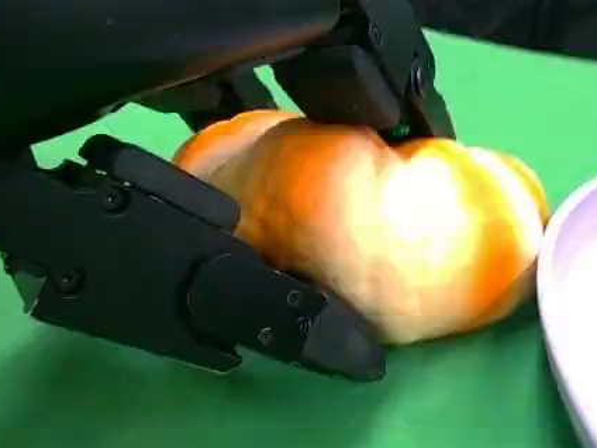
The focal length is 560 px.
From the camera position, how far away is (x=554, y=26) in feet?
2.246

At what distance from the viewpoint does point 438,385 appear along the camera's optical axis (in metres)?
0.132

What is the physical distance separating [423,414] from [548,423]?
2.8 cm

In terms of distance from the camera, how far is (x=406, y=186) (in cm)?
12.4

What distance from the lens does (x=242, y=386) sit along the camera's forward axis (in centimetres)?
13.4

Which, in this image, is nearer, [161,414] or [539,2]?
[161,414]

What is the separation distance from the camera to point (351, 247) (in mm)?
117

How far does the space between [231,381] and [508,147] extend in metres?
0.174

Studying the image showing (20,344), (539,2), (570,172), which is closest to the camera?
(20,344)

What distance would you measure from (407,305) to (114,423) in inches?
2.70

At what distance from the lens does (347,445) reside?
12.0cm

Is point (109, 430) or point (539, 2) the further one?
point (539, 2)

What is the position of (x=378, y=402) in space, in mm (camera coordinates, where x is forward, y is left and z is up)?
(129, -18, -41)

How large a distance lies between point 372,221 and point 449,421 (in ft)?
0.159

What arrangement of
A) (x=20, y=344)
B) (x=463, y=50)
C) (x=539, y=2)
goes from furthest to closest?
(x=539, y=2)
(x=463, y=50)
(x=20, y=344)

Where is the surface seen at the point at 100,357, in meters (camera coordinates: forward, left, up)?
(0.143, 0.048, -0.032)

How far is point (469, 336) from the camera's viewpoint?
0.475 ft

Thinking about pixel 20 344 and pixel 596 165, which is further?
pixel 596 165

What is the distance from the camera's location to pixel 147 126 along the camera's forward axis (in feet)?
0.890

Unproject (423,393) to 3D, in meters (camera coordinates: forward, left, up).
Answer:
(0.130, -0.029, -0.040)

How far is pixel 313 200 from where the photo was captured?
116 mm

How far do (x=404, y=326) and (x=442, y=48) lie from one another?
1.042ft
